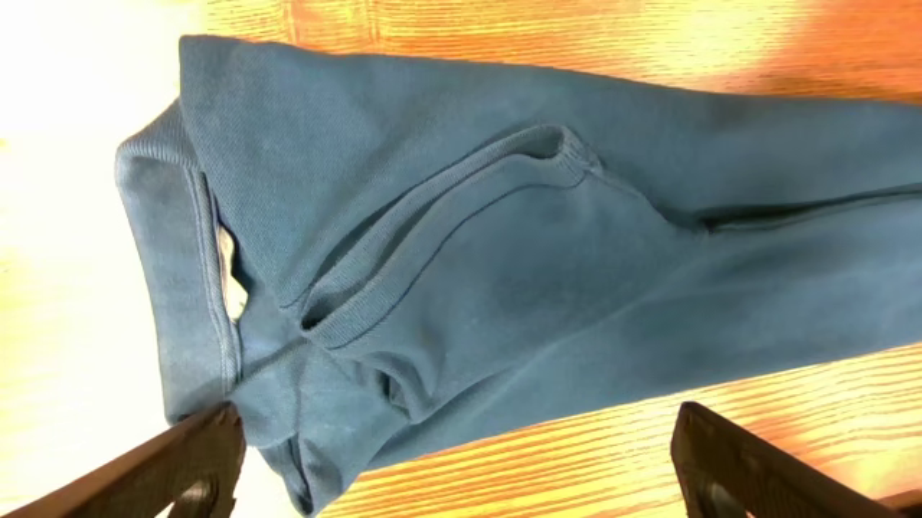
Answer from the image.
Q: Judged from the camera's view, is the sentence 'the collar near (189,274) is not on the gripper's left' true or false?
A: False.
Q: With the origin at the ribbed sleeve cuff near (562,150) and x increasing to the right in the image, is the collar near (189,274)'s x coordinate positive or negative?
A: Negative.
